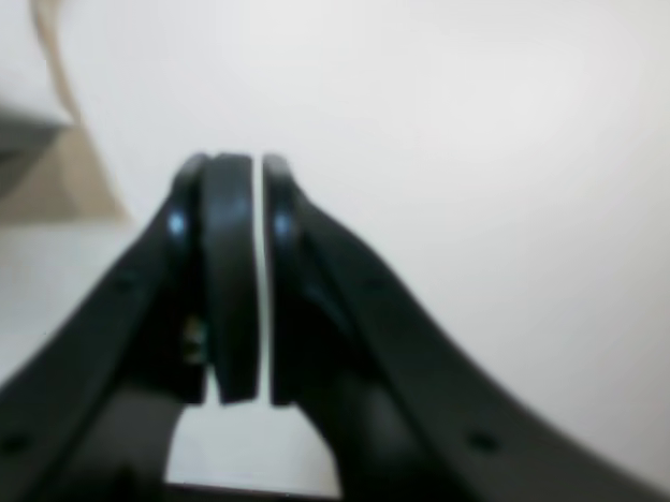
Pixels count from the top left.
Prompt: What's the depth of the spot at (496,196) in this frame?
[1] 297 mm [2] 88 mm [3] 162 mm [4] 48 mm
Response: 1

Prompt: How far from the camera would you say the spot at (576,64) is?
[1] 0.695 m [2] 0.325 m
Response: 2

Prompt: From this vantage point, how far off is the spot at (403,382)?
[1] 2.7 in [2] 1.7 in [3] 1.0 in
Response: 1

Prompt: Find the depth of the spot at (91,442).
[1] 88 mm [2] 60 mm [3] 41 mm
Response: 2

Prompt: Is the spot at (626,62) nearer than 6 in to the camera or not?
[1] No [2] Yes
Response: 1

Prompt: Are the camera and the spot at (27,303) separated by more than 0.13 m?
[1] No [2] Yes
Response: 2

